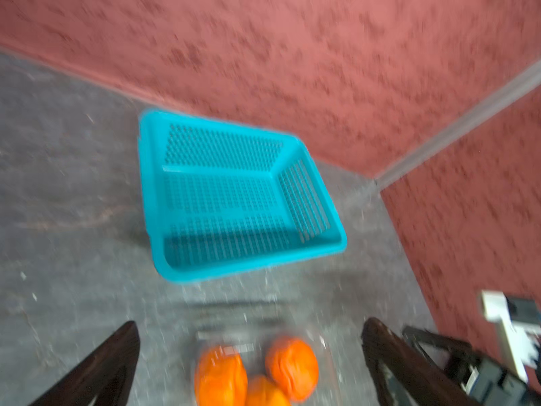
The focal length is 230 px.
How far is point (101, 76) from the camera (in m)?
0.49
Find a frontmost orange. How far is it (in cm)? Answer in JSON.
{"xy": [221, 375], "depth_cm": 27.1}
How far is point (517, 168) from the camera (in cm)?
57.0
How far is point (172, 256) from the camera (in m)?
0.37
